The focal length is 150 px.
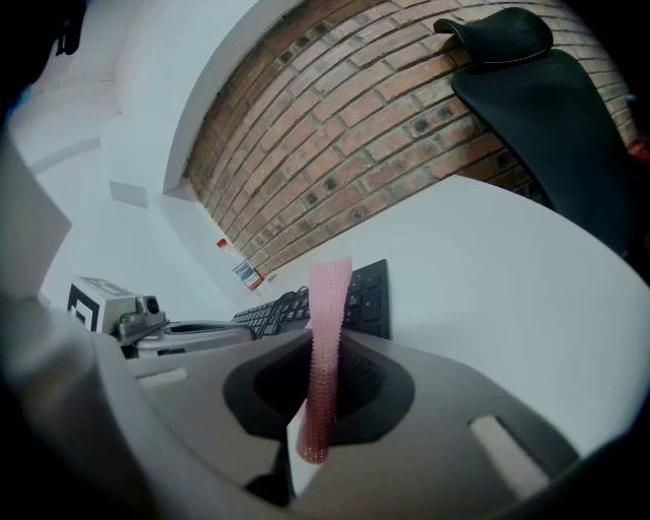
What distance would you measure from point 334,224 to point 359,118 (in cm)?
31.9

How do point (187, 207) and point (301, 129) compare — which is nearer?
point (301, 129)

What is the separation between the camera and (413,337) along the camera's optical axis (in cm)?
10.6

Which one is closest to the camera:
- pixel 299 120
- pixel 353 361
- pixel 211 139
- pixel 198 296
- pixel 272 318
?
pixel 353 361

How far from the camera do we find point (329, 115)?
0.327m

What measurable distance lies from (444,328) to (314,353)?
9.9 centimetres

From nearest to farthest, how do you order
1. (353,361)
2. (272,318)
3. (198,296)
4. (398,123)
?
(353,361), (272,318), (398,123), (198,296)

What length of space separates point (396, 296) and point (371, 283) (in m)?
0.033

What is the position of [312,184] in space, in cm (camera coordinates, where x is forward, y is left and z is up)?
(44.8, 4.2, 22.4)

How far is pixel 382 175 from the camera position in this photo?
1.224ft

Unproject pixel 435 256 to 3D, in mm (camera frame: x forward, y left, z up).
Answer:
(160, -130, 0)

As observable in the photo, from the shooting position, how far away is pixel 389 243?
255 mm

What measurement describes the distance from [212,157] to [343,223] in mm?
620

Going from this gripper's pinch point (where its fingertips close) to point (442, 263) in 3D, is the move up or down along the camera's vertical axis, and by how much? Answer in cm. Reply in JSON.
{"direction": "up", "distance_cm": 4.5}

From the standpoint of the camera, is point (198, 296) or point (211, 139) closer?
point (211, 139)

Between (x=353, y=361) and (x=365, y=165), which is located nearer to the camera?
(x=353, y=361)

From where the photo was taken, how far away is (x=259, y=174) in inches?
18.94

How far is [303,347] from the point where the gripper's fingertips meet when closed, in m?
0.029

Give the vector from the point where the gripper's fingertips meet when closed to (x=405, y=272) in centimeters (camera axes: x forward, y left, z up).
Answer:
(6.6, -10.4, 3.3)

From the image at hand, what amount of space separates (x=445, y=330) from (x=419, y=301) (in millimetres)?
39

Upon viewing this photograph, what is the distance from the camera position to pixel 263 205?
0.545 m

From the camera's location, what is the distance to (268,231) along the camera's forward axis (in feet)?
1.975

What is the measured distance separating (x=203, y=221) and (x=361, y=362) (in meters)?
0.894

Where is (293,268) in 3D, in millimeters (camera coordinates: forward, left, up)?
(534, 116, -43)

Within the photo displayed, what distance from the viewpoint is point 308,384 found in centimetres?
8.4

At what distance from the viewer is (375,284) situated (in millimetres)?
147

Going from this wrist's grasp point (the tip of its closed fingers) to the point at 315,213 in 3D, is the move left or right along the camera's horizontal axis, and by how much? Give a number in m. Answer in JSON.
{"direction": "left", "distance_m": 0.028}
